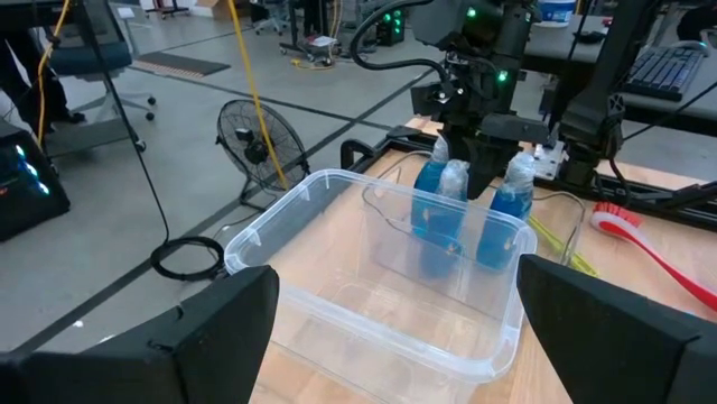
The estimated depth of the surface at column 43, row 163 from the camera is 202.7 cm.
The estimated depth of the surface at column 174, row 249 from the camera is 155.1 cm.
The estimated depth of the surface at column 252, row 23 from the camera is 613.5 cm.
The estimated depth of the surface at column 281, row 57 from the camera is 471.9 cm.
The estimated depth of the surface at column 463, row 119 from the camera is 40.5 cm.
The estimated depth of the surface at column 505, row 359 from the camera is 24.3 cm.
